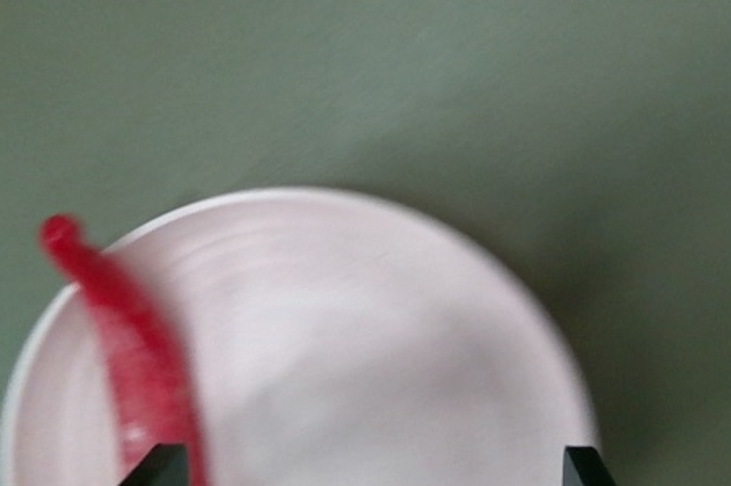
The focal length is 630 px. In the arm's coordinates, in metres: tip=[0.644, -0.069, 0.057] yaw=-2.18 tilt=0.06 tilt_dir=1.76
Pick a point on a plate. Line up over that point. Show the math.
Plate: pixel (381, 362)
Going straight down, the gripper lands at: (395, 377)
Gap right in the image ≈ -0.005 m
Gap up in the image ≈ 0.005 m
Image right, in the arm's axes = (cos(yaw), sin(yaw)) = (cos(-2.18), sin(-2.18)) = (-0.572, -0.820)
Image up, in the arm's axes = (-sin(yaw), cos(yaw)) = (0.820, -0.572)
Move = gap right × image right + gap up × image up = -0.005 × (-0.572, -0.820) + 0.005 × (0.820, -0.572) = (0.007, 0.001) m
Target = tip + move = (0.644, -0.069) + (0.007, 0.001) = (0.651, -0.068) m
Distance to move = √(0.007² + 0.001²) = 0.007 m
Lined up before moving (within 0.02 m)? 0.007 < 0.02, so yes
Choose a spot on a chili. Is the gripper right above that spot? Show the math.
Chili: pixel (136, 379)
Going straight down, the gripper lands at: (395, 377)
Gap right in the image ≈ -0.082 m
Gap up in the image ≈ 0.007 m
Image right, in the arm's axes = (cos(yaw), sin(yaw)) = (cos(-2.18), sin(-2.18)) = (-0.572, -0.820)
Image up, in the arm's axes = (-sin(yaw), cos(yaw)) = (0.820, -0.572)
Move = gap right × image right + gap up × image up = -0.082 × (-0.572, -0.820) + 0.007 × (0.820, -0.572) = (0.053, 0.063) m
Target = tip + move = (0.644, -0.069) + (0.053, 0.063) = (0.697, -0.006) m
Distance to move = √(0.053² + 0.063²) = 0.082 m
Lined up (within 0.02 m)? 0.082 ≥ 0.02, so no
